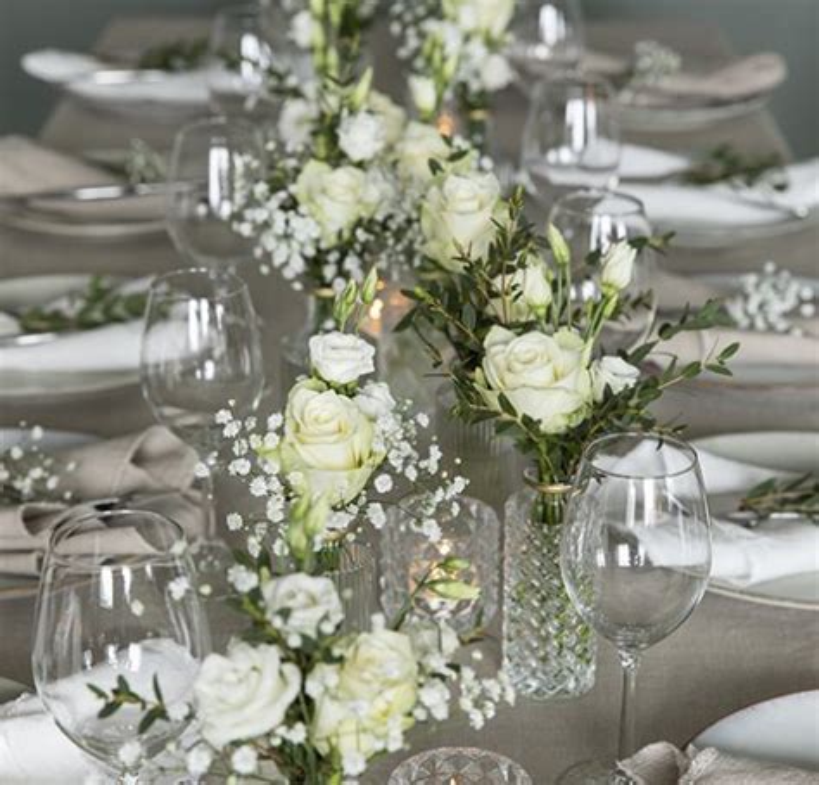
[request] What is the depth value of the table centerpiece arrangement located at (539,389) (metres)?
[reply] 1.46 meters
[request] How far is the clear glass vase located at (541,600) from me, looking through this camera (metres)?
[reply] 1.55 meters
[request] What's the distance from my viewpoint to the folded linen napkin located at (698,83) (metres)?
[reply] 2.59 meters
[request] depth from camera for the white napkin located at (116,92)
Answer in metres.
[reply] 2.57 meters
